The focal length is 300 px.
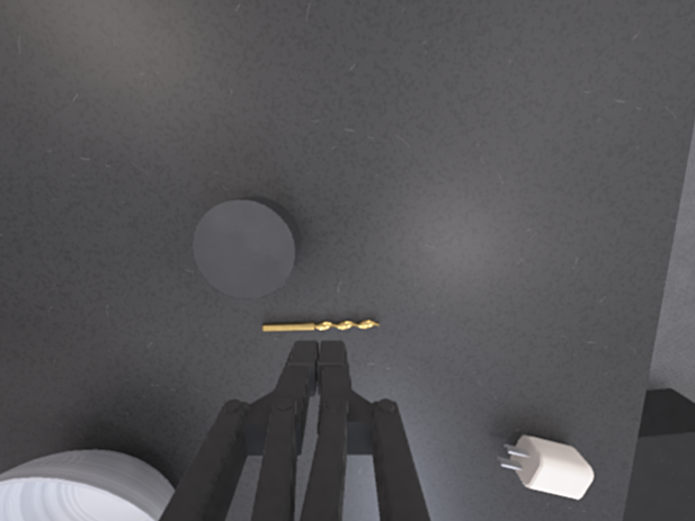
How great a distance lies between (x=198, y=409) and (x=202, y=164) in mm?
181

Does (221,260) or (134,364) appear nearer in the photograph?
(221,260)

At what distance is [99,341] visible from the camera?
0.699 feet

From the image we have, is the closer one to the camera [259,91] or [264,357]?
[259,91]

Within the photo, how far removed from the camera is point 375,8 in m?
0.165

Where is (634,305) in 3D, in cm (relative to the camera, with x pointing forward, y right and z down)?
(21.7, 20.3, 3.2)

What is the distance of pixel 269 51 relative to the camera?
0.169 m

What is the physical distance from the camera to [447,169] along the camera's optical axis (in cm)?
18.9

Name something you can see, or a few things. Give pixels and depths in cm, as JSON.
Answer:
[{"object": "bowl", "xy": [77, 501], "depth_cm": 24.6}, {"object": "plug", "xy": [549, 466], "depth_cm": 22.0}]

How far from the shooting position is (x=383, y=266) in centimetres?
20.4

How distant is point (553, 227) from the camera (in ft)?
0.658

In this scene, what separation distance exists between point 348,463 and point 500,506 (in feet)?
0.463

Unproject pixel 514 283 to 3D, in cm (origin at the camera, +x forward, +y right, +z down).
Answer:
(21.0, 11.5, 1.5)

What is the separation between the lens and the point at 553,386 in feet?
0.767

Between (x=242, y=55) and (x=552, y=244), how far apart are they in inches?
8.89

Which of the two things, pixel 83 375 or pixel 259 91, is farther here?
pixel 83 375

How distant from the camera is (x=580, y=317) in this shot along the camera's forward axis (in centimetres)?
21.9

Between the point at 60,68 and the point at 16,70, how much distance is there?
2.5 cm
